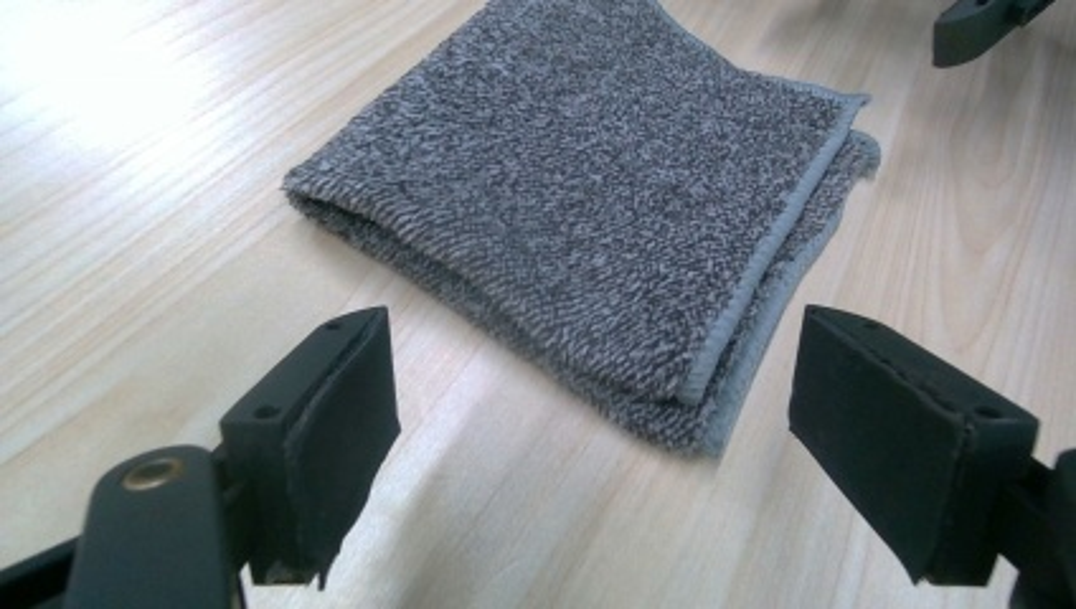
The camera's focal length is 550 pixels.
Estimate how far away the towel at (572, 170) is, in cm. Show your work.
Real size ≈ 13.8 cm
Endpoints: (402, 79), (793, 289)
Apparent size = √((793 − 402)² + (289 − 79)²) = 444 px
Distance from the camera = focal length × real size / apparent size = 550 × 13.8 / 444 = 17.1 cm
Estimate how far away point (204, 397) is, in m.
0.14
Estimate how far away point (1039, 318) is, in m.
0.18
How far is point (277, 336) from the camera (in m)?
0.15
